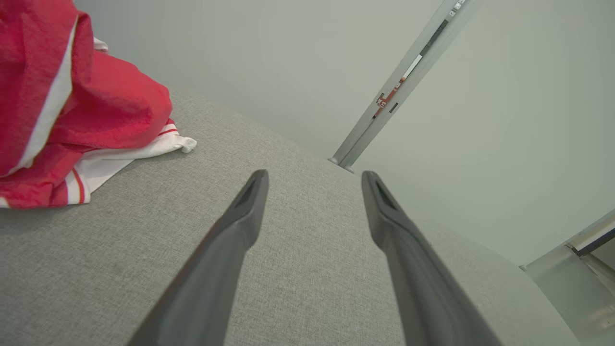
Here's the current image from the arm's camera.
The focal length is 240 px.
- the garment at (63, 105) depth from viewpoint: 153mm.
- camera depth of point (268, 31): 624mm.
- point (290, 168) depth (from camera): 375mm.
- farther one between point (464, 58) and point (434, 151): Point (434, 151).
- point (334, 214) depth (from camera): 339mm.
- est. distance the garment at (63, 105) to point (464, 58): 789mm.
